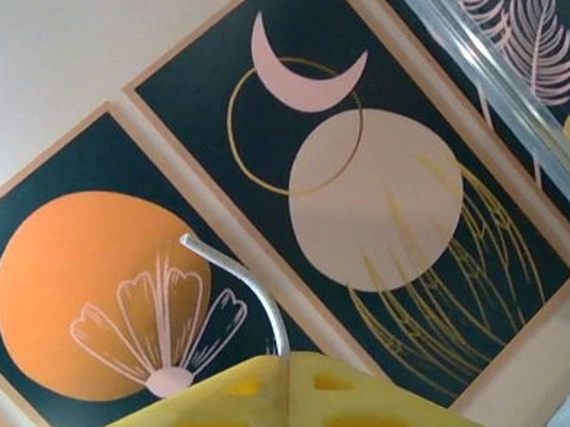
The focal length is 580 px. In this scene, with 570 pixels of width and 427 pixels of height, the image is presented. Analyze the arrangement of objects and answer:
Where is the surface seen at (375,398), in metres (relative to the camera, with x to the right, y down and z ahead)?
(0.012, 0.024, 0.076)

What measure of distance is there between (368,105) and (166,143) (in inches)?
11.13

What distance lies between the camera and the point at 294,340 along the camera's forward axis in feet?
2.544

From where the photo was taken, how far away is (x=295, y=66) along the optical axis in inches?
30.43

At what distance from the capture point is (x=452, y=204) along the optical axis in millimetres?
823

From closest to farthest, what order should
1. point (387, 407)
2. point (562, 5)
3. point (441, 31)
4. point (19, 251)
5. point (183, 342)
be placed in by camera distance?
1. point (387, 407)
2. point (562, 5)
3. point (19, 251)
4. point (183, 342)
5. point (441, 31)

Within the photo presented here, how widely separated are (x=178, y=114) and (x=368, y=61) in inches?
10.83

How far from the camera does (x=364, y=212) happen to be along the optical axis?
797 millimetres

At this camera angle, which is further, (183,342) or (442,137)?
(442,137)

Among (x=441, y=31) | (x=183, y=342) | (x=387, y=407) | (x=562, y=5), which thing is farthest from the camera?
(x=441, y=31)

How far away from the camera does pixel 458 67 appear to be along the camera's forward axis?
2.697ft

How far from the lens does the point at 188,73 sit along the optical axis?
0.740 metres

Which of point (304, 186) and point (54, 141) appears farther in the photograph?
point (304, 186)

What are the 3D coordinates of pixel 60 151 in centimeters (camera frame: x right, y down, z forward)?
(-28.0, -7.7, 70.4)

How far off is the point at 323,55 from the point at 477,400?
1.727 feet

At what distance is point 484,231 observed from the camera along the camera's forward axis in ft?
2.733

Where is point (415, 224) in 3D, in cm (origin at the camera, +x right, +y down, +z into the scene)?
(18.2, 1.4, 81.2)

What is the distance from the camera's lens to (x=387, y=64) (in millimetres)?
801

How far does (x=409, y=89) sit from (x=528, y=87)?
0.548ft

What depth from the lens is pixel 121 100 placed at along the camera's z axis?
0.720 m

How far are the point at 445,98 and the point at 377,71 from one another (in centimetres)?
10.8

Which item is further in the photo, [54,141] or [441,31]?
[441,31]

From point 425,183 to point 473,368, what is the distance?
0.269m
